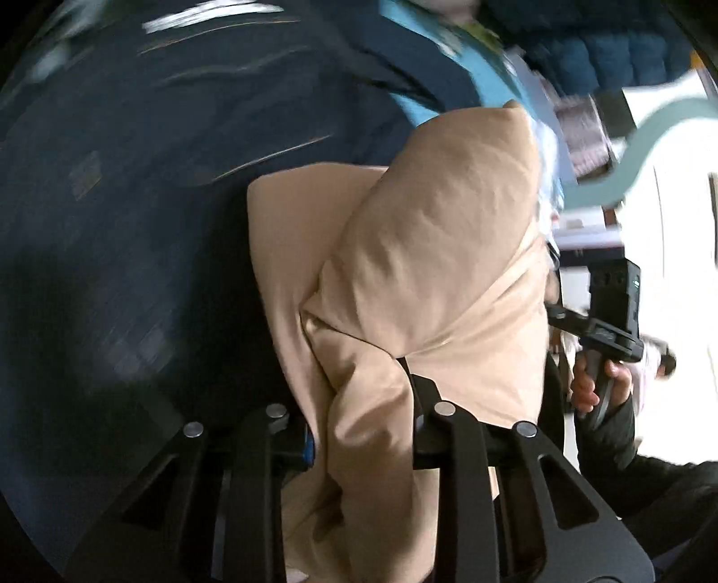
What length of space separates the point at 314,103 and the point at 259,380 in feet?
0.60

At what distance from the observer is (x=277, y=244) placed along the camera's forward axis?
0.355ft

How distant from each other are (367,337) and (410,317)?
16 mm

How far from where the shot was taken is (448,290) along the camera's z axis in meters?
0.09

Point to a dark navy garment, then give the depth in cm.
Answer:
(135, 202), 9.6 cm

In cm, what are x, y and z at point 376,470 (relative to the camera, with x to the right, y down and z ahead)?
(0.5, 5.5, 7.0)

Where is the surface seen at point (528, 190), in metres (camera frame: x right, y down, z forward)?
(0.059, -0.035, 0.079)

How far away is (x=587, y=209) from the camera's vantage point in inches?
28.40

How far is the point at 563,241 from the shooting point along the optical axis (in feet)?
5.18

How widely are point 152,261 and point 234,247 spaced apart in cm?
4.4

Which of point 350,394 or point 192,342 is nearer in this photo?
point 350,394

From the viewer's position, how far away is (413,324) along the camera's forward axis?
0.09m

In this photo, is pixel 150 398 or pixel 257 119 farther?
pixel 257 119

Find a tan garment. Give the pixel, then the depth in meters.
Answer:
[422, 251], 0.085 meters

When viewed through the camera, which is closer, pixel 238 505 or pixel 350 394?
pixel 238 505

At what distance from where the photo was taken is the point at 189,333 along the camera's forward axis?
0.11m

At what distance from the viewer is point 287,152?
14.9 cm

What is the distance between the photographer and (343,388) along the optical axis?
82 mm
